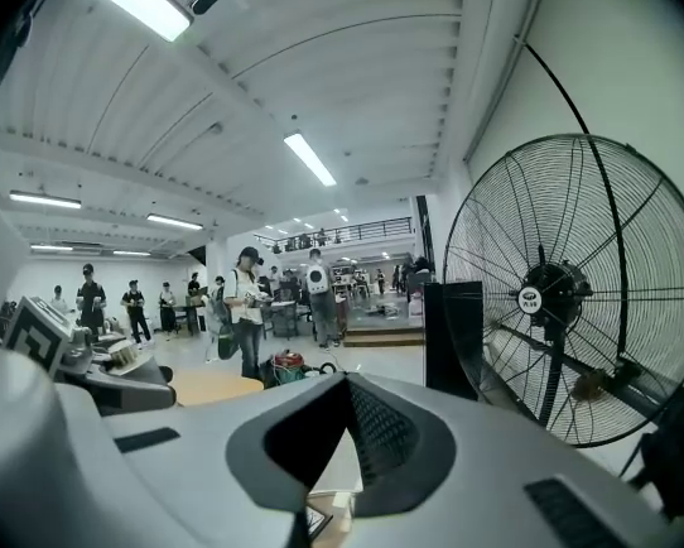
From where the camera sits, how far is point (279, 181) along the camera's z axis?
3.10 meters

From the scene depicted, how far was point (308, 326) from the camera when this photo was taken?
438.8 cm

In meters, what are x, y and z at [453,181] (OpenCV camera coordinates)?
(1.562, -1.323, 2.313)

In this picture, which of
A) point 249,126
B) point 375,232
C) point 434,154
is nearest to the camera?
point 249,126

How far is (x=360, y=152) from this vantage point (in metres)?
2.52

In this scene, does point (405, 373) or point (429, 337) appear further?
point (405, 373)

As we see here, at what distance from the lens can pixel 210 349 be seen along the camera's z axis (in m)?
3.46

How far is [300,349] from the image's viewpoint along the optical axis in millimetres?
3319

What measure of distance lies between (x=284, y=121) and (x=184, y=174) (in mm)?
1836

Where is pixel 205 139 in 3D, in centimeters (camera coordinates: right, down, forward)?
(-165.4, -163.5, 175.2)

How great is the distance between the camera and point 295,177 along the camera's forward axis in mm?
3055

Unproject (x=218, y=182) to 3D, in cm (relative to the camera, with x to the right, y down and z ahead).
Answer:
(-208.1, -156.1, 275.7)

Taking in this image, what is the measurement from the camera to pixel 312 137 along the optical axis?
2.12 m

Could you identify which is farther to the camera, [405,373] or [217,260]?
[217,260]

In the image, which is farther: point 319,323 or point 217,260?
point 217,260

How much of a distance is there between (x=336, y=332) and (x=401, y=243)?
3.49 metres

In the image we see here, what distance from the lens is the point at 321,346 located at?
3321 mm

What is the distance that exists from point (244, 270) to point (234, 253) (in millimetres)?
3459

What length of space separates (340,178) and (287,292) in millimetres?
2886

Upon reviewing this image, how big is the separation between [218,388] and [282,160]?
9.447 ft

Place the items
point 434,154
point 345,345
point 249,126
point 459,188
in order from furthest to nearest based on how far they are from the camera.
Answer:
point 345,345 > point 434,154 > point 459,188 > point 249,126

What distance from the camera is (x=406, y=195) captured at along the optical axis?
350.6 cm

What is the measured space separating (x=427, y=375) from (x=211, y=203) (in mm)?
4248
